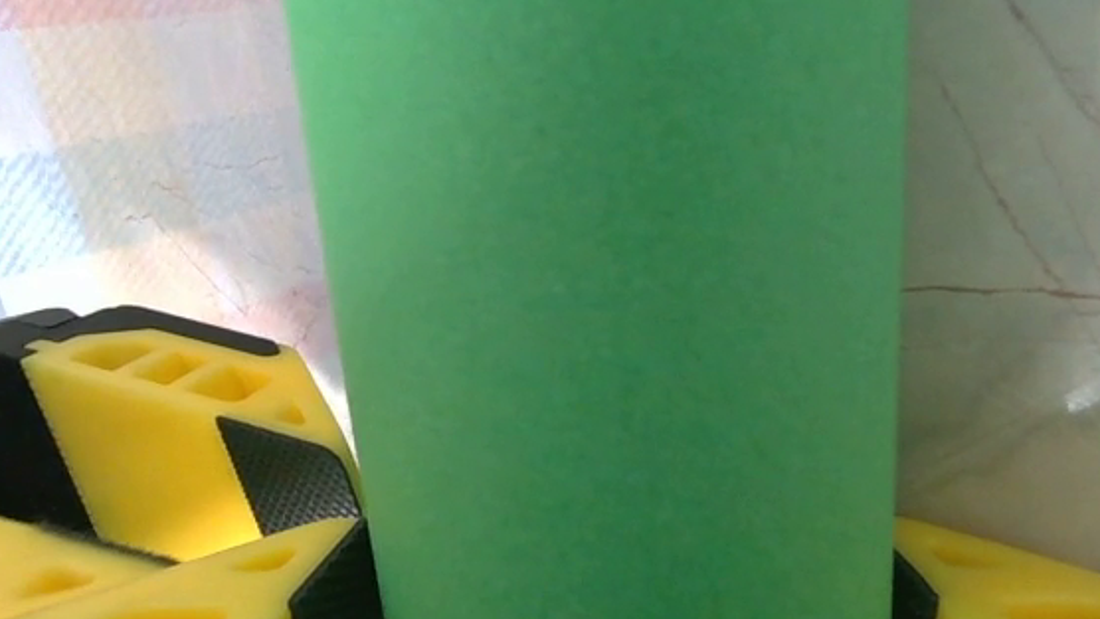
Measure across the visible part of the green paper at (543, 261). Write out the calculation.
Real size: about 4.8 cm
Opposite edges: (329, 261), (899, 261)
Size in pixels = 899 - 329 = 570 px
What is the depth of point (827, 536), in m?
0.065
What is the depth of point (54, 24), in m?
0.251
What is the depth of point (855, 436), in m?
0.065
